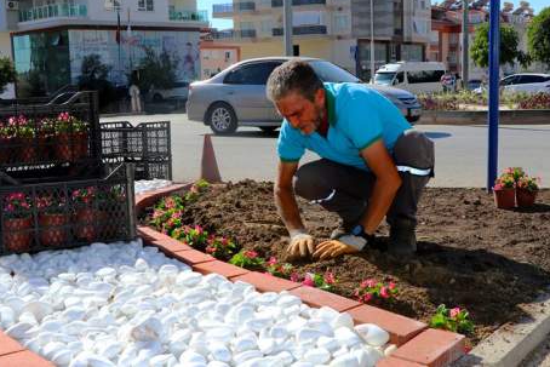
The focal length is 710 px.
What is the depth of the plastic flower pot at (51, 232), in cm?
422.3
